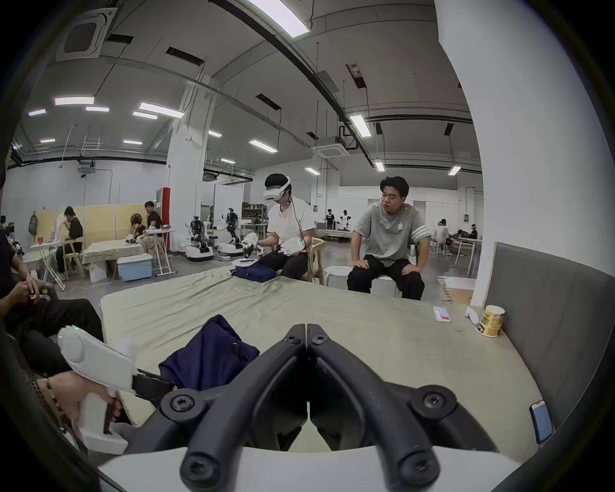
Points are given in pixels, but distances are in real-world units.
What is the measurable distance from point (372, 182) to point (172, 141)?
7.721 m

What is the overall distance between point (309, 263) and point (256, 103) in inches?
262.92

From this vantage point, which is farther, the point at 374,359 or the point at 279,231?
the point at 279,231

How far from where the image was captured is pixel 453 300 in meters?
1.758

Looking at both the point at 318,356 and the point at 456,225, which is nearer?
the point at 318,356

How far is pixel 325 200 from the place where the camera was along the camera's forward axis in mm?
8620

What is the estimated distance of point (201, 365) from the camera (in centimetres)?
31.8

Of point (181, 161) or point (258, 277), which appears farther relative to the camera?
point (181, 161)

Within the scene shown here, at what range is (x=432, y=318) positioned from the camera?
678 mm

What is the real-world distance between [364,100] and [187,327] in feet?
22.286

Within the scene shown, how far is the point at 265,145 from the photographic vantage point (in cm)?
541.5

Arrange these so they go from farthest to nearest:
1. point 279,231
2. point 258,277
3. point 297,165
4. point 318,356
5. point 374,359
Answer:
point 297,165 > point 279,231 > point 258,277 > point 374,359 > point 318,356

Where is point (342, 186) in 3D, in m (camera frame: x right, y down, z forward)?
(1.654, -2.828, 8.248)

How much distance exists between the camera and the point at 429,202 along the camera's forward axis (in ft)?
21.467

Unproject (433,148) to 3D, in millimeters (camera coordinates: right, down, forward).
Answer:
(5750, -4483, 6241)

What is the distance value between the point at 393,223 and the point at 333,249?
4.724m

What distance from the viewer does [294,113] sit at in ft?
18.801

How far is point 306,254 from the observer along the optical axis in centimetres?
149.5

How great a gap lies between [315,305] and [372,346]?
0.376 meters

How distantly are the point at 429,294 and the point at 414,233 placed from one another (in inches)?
60.68

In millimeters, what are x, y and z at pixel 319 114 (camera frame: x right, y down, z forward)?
(445, -4944, 5691)

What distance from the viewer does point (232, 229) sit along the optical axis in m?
4.178

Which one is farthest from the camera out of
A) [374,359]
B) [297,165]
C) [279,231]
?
[297,165]
